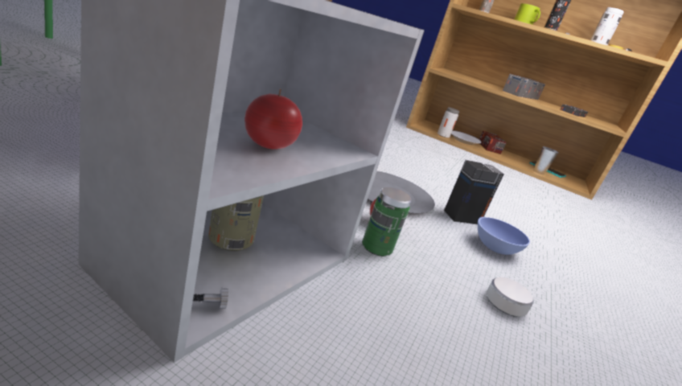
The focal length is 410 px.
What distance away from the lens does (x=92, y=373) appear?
1.505ft

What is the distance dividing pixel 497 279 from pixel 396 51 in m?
0.493

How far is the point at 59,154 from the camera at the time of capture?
0.867 m

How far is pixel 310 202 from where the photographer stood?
81.3 centimetres

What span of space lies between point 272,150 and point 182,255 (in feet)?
0.694

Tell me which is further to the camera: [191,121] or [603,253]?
[603,253]

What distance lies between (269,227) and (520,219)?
2.776 ft

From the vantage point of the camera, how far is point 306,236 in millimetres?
816

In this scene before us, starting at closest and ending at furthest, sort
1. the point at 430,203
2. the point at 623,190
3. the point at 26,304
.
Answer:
the point at 26,304
the point at 430,203
the point at 623,190

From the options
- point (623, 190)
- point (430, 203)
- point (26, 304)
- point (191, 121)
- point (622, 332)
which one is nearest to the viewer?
point (191, 121)

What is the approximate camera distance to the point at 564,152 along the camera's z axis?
1.962 metres

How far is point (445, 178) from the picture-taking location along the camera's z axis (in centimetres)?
144.0

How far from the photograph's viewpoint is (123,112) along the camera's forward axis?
451 millimetres

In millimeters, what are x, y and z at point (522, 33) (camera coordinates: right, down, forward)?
(848, -747, 1911)

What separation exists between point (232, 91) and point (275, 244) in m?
0.284

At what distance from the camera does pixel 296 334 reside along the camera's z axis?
59.3 cm

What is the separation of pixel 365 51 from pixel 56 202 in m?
0.598

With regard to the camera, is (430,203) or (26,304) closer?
(26,304)

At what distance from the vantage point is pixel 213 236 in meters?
0.698

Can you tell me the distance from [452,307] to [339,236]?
0.248m

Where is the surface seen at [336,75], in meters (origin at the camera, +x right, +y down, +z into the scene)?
(-0.008, -0.207, 0.721)

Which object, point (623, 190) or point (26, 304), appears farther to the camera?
point (623, 190)

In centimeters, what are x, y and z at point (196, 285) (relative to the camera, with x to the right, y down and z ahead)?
(-21.5, 13.7, 61.0)
